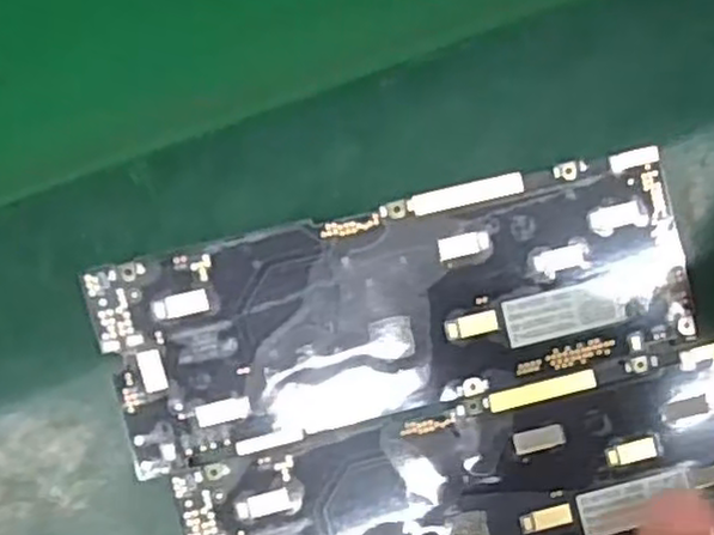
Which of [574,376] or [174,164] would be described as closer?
[574,376]

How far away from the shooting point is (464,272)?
0.607 ft

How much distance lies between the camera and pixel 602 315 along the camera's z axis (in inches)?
7.11

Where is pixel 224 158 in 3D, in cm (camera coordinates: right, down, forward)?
(-2.7, -2.3, 20.1)

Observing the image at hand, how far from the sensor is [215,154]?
0.202m

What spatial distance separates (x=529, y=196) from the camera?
18.5 cm

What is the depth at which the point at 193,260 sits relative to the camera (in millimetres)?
191

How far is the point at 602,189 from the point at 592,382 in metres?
0.043

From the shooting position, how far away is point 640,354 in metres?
0.178

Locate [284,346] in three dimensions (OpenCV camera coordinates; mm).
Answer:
(-15, 18, 188)

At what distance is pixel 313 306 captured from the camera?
0.618 feet

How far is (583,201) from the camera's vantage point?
183mm

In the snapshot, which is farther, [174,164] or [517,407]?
[174,164]

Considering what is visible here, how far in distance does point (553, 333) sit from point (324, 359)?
0.165ft

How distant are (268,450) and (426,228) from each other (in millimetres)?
59

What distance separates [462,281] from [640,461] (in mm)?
56

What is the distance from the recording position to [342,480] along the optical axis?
183mm

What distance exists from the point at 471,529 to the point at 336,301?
0.190 feet

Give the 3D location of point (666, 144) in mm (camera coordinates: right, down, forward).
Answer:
(69, -28, 183)

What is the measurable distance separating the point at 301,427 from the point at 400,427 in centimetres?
2.1

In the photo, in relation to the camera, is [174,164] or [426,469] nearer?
[426,469]
